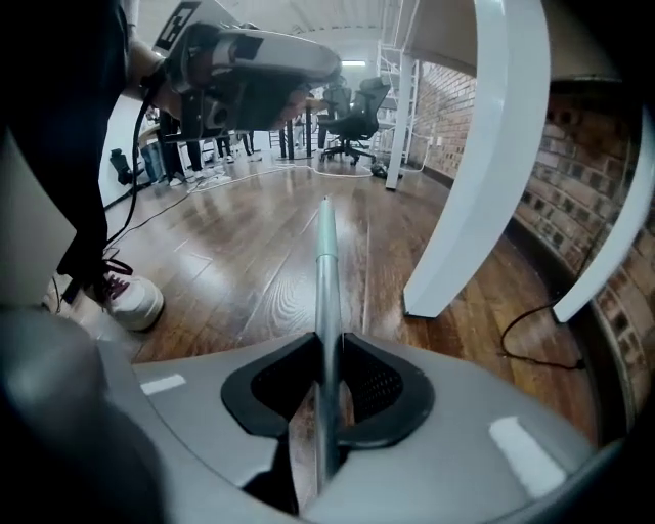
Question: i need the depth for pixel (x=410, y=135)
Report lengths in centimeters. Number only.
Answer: 189.4

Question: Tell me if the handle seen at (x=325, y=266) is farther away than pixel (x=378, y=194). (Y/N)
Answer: N.

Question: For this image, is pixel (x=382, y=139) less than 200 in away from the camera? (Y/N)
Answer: Y.

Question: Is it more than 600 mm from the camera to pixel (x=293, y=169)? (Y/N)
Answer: Y.

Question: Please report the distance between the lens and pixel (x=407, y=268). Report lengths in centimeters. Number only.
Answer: 29.9

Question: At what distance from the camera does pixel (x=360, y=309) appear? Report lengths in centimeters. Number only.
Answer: 22.8

